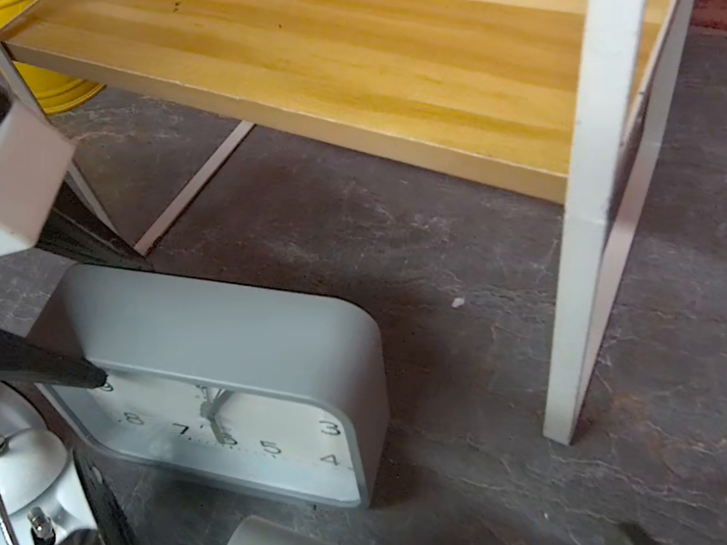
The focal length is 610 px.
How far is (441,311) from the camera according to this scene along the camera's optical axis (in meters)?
0.353

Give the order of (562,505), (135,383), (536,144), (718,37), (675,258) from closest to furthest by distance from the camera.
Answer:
(536,144) < (135,383) < (562,505) < (675,258) < (718,37)

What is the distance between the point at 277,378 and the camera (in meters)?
0.225

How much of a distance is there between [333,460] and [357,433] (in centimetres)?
4.2

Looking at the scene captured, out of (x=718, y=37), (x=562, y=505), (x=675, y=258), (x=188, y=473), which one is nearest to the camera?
(x=562, y=505)

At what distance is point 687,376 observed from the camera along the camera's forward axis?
1.020 feet

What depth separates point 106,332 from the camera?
242mm

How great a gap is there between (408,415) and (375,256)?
10.0 cm

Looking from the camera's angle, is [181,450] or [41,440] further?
[181,450]

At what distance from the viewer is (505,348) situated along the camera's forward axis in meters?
0.334

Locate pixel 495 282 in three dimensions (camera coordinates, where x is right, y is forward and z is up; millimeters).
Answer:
(76, 359, -4)

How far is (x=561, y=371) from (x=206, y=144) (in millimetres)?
327

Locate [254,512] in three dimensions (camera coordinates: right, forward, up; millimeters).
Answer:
(-53, 306, -107)

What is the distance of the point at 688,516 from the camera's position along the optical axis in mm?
277

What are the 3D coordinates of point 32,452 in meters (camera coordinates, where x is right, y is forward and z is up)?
(-0.124, 0.231, -0.062)

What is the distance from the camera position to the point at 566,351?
0.780 ft

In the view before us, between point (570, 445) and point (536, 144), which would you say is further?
point (570, 445)

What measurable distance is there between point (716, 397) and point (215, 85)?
266 millimetres

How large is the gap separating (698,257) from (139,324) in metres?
0.295

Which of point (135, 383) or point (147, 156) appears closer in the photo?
point (135, 383)

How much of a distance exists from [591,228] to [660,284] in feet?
0.608

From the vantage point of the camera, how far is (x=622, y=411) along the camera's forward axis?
0.306m

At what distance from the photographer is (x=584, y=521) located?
28.2cm
